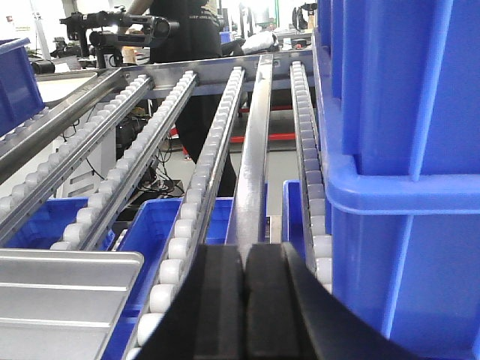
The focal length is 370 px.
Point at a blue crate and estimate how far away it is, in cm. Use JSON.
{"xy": [20, 99], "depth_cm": 84.9}
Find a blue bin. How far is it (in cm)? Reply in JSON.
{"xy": [406, 232], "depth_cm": 22.5}
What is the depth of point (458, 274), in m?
0.251
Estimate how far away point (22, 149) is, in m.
0.704
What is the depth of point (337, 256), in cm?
27.8
